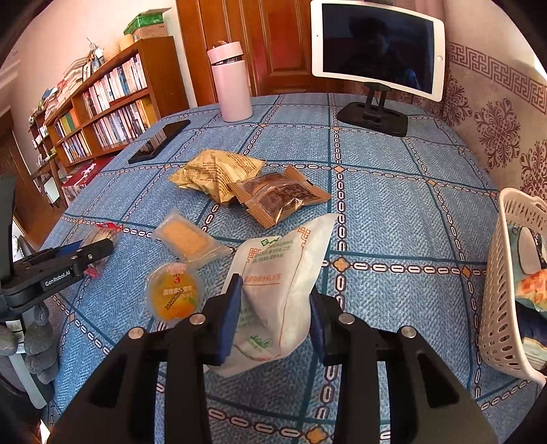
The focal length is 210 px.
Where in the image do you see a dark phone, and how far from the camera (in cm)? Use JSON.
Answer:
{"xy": [158, 141], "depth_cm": 36.2}

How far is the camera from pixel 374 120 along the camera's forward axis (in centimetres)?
30.7

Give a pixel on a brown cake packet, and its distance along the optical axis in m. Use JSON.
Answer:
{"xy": [282, 194], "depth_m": 0.184}

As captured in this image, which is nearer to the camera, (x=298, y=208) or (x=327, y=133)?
(x=298, y=208)

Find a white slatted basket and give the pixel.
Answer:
(502, 290)

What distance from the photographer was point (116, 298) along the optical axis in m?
0.15

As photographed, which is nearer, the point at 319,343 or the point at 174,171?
the point at 319,343

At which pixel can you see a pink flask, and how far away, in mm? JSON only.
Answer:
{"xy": [231, 83], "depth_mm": 317}

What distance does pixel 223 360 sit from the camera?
64 millimetres

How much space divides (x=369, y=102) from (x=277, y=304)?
38.5cm

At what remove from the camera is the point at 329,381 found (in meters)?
0.10

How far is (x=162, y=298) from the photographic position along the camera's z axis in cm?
11.9

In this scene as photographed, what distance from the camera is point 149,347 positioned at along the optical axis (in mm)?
61

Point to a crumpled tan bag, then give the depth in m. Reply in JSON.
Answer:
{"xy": [215, 172], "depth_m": 0.201}

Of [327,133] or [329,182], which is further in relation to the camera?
[327,133]

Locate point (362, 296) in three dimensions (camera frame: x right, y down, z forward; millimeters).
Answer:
(64, 51, 134)

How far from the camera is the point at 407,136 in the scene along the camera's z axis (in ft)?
0.95

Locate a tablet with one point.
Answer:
(377, 47)

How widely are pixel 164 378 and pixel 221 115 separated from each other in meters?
0.47

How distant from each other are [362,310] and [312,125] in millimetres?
301

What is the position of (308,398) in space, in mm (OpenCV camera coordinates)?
(22, 104, 93)

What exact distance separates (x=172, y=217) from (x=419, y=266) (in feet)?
0.74

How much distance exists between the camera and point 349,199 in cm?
19.7
